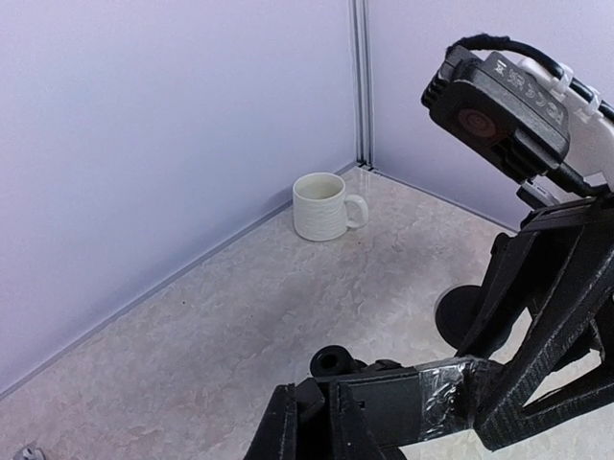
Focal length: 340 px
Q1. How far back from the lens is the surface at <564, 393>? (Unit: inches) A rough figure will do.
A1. 3 in

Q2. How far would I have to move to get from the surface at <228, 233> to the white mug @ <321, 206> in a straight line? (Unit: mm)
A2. 205 mm

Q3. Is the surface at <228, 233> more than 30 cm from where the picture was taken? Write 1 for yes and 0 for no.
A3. 1

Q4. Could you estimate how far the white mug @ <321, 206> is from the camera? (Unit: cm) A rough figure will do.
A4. 54 cm

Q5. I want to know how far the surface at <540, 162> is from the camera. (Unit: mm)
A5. 94 mm

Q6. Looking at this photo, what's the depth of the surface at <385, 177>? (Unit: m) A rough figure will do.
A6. 0.73 m

